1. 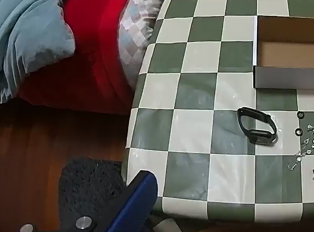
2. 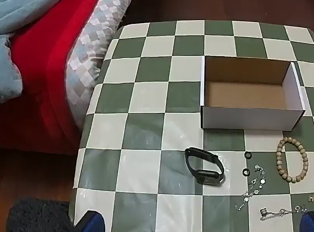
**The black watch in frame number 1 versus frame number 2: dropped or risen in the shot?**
risen

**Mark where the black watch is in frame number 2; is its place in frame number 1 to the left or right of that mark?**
right

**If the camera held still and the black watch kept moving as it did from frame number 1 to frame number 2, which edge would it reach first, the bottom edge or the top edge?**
the bottom edge

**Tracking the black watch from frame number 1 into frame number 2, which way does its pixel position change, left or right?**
left

